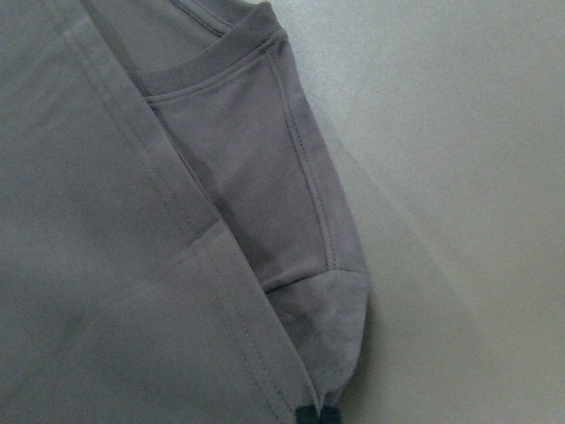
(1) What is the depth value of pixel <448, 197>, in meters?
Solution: 0.20 m
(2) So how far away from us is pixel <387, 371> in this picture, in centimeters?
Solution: 19 cm
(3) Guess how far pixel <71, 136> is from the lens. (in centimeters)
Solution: 23 cm
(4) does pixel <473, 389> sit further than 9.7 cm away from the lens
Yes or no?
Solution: Yes
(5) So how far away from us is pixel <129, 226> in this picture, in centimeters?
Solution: 22 cm
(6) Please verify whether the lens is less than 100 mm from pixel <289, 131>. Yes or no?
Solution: No
